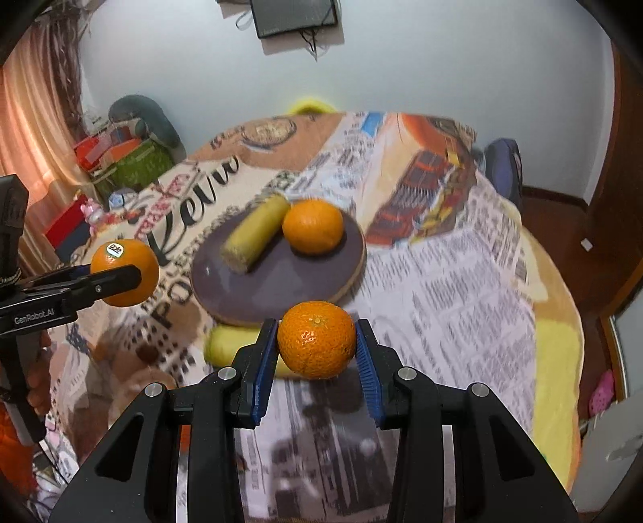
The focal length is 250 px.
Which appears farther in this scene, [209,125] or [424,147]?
[209,125]

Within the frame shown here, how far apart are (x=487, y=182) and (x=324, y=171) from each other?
29.6cm

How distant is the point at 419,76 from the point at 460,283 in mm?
1236

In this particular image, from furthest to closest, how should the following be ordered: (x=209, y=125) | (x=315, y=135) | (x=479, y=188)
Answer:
(x=209, y=125), (x=315, y=135), (x=479, y=188)

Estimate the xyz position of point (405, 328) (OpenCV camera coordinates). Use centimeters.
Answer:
(7.9, 5.4, 20.0)

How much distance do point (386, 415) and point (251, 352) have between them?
5.5cm

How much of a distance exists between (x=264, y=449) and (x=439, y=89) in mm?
1456

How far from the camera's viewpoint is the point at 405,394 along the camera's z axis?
70mm

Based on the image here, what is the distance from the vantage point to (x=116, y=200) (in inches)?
22.60

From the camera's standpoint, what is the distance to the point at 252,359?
8.6 cm

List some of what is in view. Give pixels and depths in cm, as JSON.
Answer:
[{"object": "banana", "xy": [257, 231], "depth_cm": 26.8}, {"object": "orange", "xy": [314, 226], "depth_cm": 24.4}, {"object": "printed cloth", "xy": [462, 282], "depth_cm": 21.7}, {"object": "dark round plate", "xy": [281, 286], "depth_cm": 24.8}, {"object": "small mandarin", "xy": [317, 342], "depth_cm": 10.0}]

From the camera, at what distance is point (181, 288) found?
0.876ft

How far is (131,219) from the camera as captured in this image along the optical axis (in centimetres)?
36.9

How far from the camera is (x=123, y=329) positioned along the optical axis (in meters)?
0.234

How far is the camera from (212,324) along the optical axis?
229 mm

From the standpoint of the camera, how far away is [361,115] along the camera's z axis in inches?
20.47

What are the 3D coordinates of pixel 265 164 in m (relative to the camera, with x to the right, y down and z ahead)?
(-0.095, -0.202, 0.459)

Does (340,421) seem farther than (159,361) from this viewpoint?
No
